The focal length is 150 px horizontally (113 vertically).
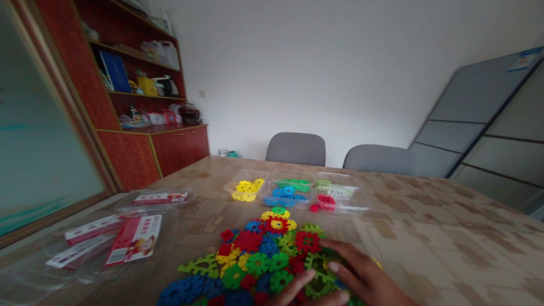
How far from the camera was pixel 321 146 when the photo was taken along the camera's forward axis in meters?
0.995

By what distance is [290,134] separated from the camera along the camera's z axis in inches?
40.14

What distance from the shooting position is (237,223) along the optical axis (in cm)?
37.0

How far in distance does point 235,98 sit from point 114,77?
2.781 feet

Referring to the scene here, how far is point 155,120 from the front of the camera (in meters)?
1.560

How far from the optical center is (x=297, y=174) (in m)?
0.635

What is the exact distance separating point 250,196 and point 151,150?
4.003 ft

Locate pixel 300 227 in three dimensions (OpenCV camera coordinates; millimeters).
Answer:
(71, 241, 355)

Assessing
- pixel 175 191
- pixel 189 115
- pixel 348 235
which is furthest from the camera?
pixel 189 115

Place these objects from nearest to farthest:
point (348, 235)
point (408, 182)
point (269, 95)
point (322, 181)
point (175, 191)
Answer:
point (348, 235)
point (175, 191)
point (322, 181)
point (408, 182)
point (269, 95)

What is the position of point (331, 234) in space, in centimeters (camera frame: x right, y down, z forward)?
(14.5, 26.2, 34.3)

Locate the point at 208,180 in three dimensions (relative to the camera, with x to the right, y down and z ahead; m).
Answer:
(-0.233, 0.135, 0.580)

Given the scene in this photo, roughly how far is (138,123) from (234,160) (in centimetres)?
126.4

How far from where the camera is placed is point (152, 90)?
142.0 cm

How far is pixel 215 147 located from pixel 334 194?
1.835m

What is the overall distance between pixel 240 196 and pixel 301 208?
0.633ft

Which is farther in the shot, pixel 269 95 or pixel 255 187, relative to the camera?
pixel 269 95

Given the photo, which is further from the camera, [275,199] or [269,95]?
[269,95]

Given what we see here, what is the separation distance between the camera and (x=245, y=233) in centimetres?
32.5

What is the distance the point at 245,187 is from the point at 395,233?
0.452 metres

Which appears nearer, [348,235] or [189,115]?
[348,235]

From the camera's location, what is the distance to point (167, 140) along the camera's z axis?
1.384 meters

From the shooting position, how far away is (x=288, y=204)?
0.447m
